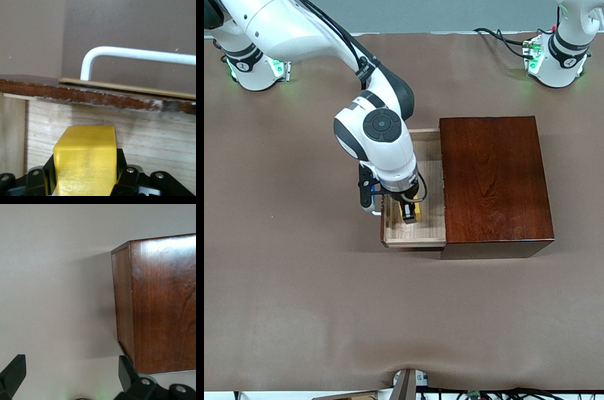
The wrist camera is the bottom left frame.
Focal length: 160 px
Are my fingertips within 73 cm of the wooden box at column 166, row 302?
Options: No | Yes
Yes
